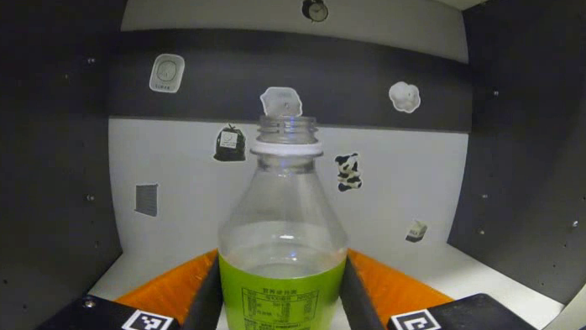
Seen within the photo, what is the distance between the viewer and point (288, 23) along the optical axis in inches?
10.50

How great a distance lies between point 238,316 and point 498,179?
34.9cm

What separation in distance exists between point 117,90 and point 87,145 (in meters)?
0.08

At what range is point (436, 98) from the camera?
0.32 meters

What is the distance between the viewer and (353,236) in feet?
1.11

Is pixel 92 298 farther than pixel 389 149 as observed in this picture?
No

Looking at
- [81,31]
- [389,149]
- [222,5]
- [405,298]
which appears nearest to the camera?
[405,298]

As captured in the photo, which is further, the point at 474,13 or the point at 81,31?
the point at 474,13

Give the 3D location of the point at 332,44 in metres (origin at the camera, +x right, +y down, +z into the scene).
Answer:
(0.047, -0.157, 0.279)

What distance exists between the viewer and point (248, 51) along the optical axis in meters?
0.27

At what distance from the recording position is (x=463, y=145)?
342 mm

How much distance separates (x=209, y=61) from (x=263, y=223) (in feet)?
0.75

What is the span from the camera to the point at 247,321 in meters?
0.11

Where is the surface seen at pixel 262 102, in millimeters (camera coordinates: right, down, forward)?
(-33, -77, 280)

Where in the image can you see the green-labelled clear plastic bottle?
[282,285]

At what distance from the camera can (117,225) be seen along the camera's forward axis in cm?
28.4

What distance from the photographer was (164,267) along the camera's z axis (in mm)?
296

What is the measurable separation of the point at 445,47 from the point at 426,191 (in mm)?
235
